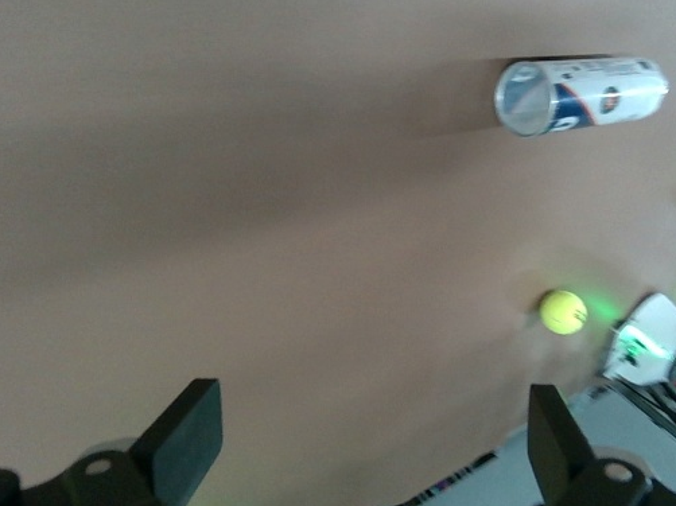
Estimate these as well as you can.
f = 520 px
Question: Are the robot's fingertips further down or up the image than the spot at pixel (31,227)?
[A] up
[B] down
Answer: [B]

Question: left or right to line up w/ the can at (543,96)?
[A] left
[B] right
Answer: [B]

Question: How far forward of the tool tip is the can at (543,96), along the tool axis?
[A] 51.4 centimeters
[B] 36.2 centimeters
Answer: [B]

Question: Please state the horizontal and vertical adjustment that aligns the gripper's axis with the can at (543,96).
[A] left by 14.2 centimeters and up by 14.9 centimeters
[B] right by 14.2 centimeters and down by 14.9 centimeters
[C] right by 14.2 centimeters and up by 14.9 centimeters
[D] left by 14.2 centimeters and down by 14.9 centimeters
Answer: [C]

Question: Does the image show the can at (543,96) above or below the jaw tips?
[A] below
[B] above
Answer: [B]

